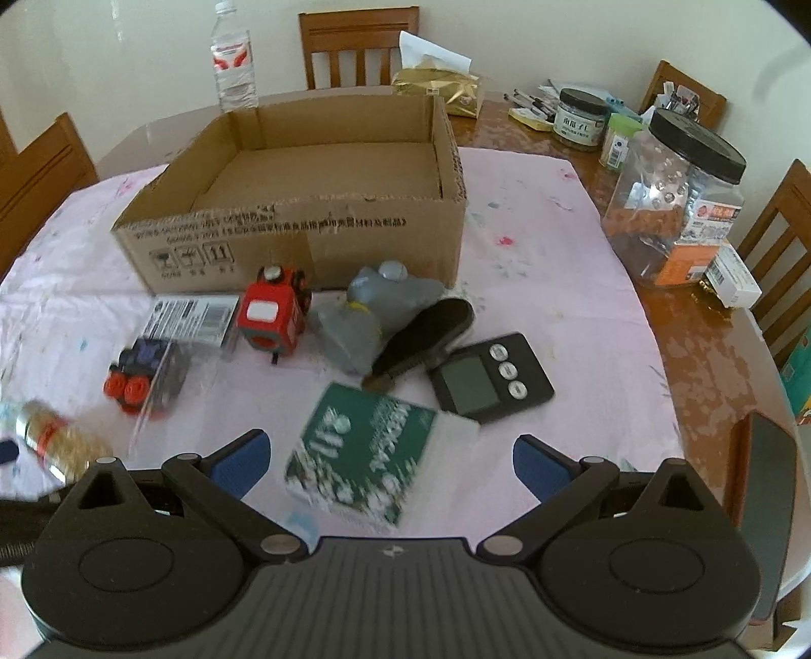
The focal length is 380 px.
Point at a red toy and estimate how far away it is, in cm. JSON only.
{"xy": [274, 307], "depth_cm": 20.0}
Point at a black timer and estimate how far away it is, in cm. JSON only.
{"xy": [488, 380], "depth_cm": 21.7}
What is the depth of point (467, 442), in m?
0.16
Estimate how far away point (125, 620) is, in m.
0.03
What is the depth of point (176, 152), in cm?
45.9
